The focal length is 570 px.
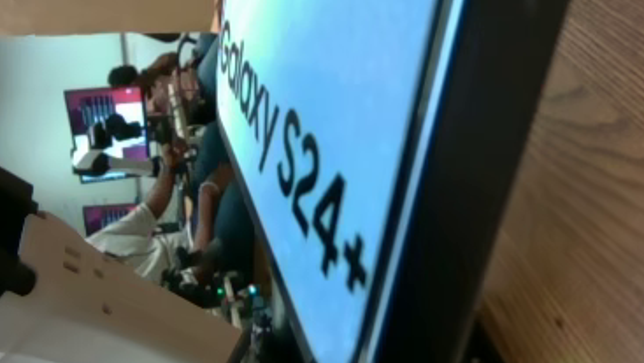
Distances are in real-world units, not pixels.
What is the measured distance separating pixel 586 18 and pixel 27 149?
3849 mm

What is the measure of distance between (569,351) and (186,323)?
0.216m

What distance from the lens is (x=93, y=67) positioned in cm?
346.3

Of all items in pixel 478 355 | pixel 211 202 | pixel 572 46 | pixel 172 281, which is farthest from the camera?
pixel 211 202

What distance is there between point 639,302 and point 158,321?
0.230 meters

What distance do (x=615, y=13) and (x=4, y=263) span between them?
288 mm

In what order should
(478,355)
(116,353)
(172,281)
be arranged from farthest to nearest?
(172,281)
(478,355)
(116,353)

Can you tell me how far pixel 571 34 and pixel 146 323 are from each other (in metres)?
0.258

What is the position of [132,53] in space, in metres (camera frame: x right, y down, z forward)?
(-1.184, -0.802, 3.489)

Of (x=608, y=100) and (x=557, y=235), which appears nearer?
(x=608, y=100)

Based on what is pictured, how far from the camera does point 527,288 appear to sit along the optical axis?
1.188 ft

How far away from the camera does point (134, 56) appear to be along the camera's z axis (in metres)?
3.496

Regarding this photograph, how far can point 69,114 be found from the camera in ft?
11.157

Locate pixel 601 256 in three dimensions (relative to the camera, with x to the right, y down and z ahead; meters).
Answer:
(0.145, 0.039, 0.301)

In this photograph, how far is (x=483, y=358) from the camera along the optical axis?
41.4 cm

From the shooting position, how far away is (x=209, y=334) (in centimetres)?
28.8

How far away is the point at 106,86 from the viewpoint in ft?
11.330

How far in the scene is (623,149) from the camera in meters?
0.278

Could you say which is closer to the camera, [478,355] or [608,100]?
[608,100]

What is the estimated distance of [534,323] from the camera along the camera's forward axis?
359 millimetres

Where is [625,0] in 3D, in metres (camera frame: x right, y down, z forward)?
(0.143, -0.085, 0.265)

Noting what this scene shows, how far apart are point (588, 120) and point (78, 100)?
3.510 meters
